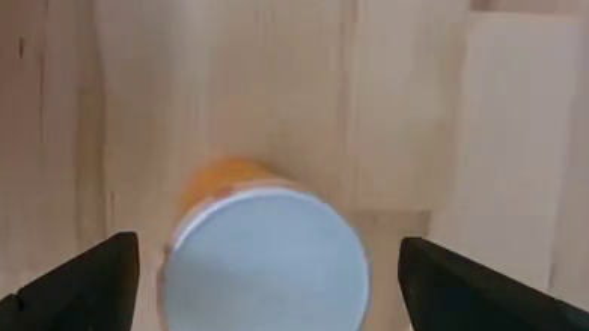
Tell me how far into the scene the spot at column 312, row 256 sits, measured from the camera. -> 10.3 cm.
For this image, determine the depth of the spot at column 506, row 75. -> 18.2 cm.
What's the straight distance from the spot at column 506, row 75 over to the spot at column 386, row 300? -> 9.1 cm.
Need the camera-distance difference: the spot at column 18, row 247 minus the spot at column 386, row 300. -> -3.5 cm.
